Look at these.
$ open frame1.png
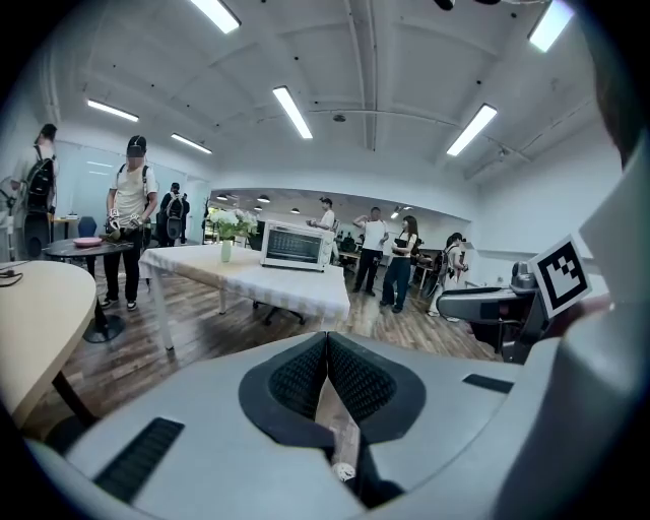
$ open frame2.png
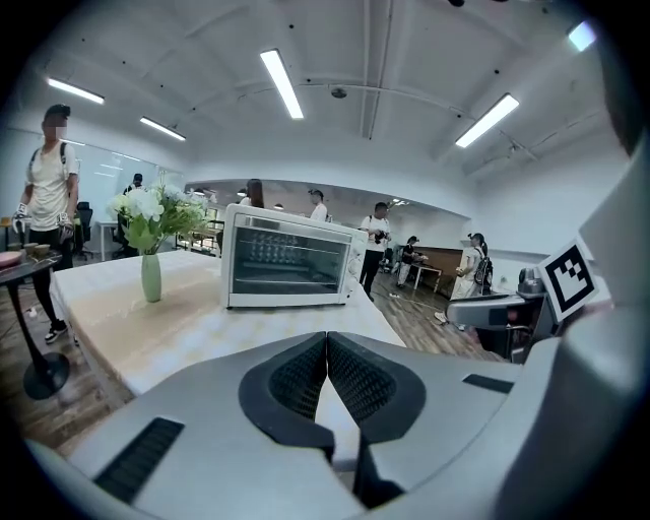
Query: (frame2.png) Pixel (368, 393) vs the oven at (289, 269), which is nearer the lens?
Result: I'd say pixel (368, 393).
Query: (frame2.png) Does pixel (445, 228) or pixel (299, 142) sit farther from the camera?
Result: It would be pixel (445, 228).
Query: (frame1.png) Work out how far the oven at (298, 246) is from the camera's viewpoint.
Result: Looks like 0.97 m.
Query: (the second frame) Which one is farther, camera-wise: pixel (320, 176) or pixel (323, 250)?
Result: Probably pixel (320, 176).
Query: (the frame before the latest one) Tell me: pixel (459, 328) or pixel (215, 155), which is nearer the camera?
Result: Closer: pixel (459, 328)
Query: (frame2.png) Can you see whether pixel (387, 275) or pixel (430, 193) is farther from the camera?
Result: Pixel (387, 275) is deeper.
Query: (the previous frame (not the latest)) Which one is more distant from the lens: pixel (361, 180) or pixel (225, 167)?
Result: Pixel (225, 167), by depth.
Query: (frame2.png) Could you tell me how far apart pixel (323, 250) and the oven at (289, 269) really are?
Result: Best guess: 0.11 m.
